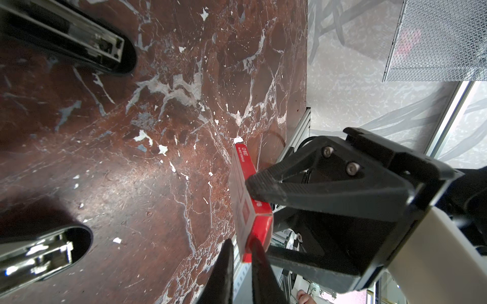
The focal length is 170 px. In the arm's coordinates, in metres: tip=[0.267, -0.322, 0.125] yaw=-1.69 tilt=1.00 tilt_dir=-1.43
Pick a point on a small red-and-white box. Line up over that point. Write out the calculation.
Small red-and-white box: at (252, 212)
Spot straight below the gripper: (238, 249)
Gap right in the image ≈ 0.001 m
Gap up in the image ≈ 0.022 m
Image right, in the arm's axes = (cos(yaw), sin(yaw)) = (cos(-1.69), sin(-1.69)) = (-0.119, -0.993)
Image up, in the arm's axes = (-sin(yaw), cos(yaw)) = (0.993, -0.119)
Move = gap right × image right + gap up × image up = 0.001 × (-0.119, -0.993) + 0.022 × (0.993, -0.119) = (0.022, -0.004) m
Goal = tip + move = (0.267, -0.322) + (0.022, -0.004) = (0.289, -0.326) m
Distance to move = √(0.022² + (-0.004)²) = 0.022 m
Lined up to begin with (within 0.02 m)? 0.022 ≥ 0.02, so no
